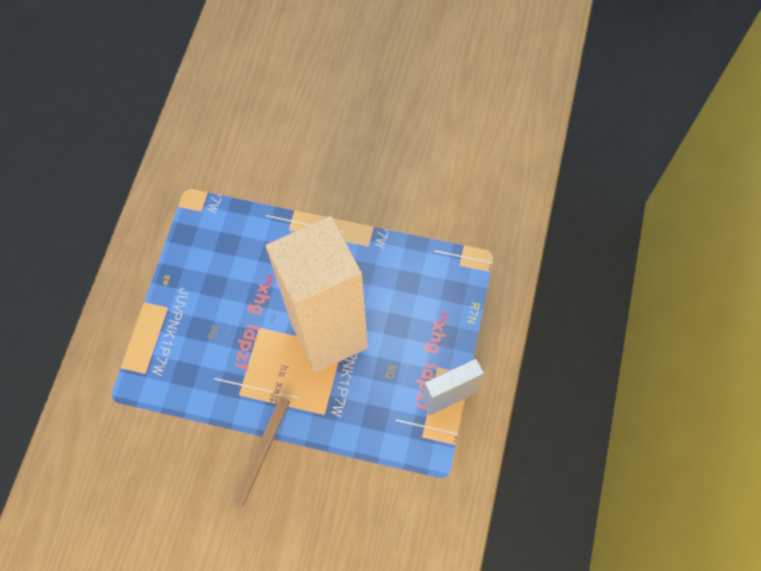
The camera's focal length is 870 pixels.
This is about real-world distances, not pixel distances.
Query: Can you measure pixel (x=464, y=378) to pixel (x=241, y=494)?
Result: about 28.8 centimeters
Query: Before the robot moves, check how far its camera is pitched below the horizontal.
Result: about 68°
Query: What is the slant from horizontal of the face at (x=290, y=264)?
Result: about 0°
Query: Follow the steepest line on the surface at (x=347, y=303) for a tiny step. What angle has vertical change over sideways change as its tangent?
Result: about 90°
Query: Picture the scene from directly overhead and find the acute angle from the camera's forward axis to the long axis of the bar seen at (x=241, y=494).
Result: about 23°
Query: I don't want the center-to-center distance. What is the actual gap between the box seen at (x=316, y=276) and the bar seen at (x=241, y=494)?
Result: about 4.5 centimeters
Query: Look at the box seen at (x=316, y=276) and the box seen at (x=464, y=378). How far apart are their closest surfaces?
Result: about 9.4 centimeters
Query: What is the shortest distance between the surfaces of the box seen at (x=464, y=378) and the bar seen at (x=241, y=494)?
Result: about 15.8 centimeters
